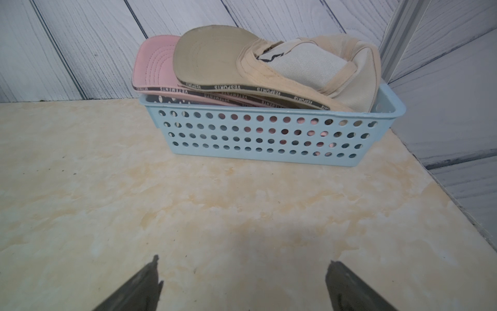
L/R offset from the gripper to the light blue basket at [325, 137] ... Right 9 cm.
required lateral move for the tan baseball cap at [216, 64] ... Left.
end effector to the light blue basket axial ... 13 cm.
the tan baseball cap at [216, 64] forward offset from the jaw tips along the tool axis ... 17 cm.
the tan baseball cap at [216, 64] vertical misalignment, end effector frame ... Up 10 cm.
